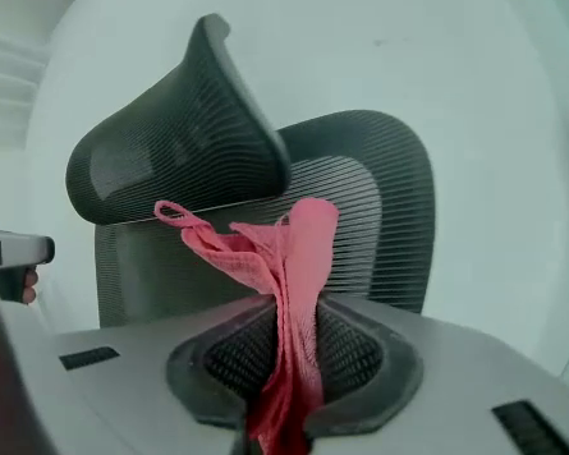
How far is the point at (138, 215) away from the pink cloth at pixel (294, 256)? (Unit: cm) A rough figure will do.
24
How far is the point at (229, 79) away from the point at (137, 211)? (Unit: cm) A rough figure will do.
23
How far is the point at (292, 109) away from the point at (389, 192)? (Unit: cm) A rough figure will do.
21
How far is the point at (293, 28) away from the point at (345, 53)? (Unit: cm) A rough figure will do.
10
